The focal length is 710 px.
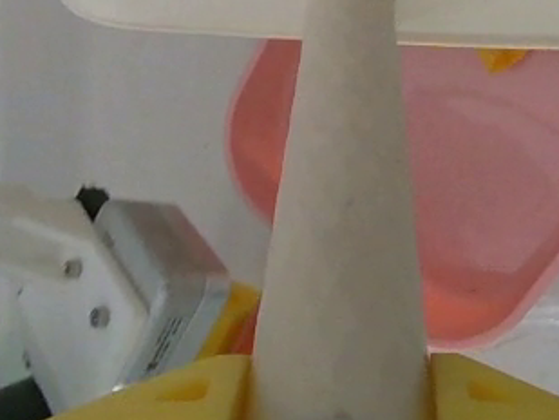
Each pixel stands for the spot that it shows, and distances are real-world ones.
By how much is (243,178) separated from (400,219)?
229mm

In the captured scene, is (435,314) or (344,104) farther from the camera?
(435,314)

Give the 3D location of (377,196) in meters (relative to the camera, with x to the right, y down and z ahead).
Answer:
(0.014, -0.002, 0.102)

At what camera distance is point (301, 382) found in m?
0.082

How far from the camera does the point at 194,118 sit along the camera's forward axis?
1.118 ft

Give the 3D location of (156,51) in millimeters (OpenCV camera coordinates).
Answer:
(-60, -78, 346)

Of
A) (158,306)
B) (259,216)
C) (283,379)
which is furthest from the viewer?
(259,216)

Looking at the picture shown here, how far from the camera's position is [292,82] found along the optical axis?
29.8cm

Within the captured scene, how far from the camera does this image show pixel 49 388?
0.222m

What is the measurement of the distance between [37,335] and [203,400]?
0.154 meters

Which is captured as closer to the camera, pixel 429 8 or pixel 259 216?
pixel 429 8

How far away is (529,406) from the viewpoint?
0.262 ft

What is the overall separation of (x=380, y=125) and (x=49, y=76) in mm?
329

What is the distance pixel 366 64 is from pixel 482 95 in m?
0.137

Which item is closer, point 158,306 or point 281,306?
point 281,306

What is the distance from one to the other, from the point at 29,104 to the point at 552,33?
333mm

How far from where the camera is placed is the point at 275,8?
0.542ft

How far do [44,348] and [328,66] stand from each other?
138 millimetres

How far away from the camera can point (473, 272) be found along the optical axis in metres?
0.268

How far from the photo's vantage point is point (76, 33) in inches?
14.94

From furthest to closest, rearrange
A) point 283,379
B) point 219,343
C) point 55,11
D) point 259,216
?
point 55,11, point 259,216, point 219,343, point 283,379

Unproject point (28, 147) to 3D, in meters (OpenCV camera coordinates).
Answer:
(-0.149, -0.038, 0.432)

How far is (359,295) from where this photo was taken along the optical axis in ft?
0.291
